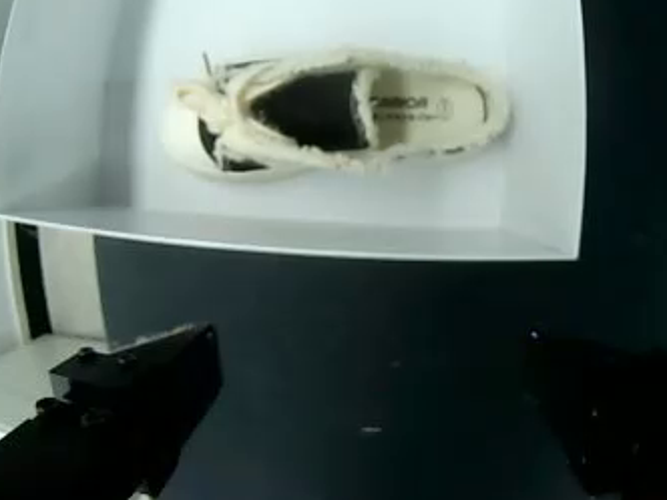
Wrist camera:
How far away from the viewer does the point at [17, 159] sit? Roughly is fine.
25 cm
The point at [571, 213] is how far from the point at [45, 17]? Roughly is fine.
39 cm
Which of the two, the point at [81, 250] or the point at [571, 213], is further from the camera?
the point at [81, 250]
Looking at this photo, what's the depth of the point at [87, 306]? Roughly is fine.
122 cm
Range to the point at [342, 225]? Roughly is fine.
33 cm
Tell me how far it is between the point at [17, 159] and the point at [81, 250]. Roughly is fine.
110 cm
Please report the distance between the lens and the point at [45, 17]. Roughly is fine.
24 cm
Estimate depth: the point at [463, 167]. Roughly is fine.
33 cm
